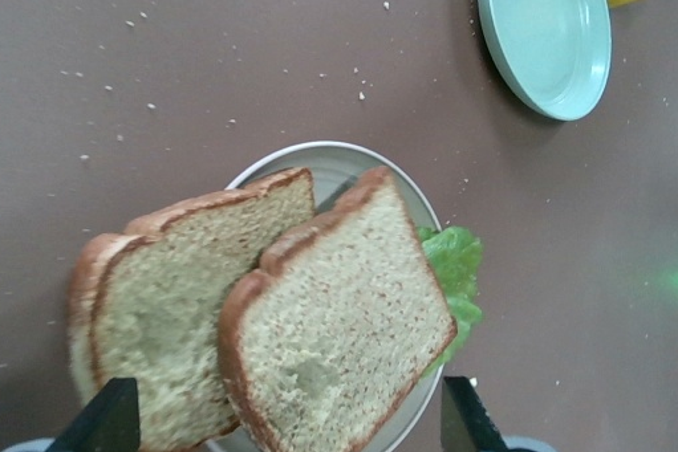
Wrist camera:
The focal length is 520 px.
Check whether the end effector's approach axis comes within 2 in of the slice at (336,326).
yep

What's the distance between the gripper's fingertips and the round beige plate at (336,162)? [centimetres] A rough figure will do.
17 cm

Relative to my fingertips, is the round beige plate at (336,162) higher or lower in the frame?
higher

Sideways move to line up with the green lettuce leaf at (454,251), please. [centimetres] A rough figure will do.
10 cm right

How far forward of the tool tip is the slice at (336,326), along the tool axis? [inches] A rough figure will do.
3 in

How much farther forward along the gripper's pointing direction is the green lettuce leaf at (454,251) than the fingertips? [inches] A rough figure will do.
7 in

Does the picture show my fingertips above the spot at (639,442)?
yep

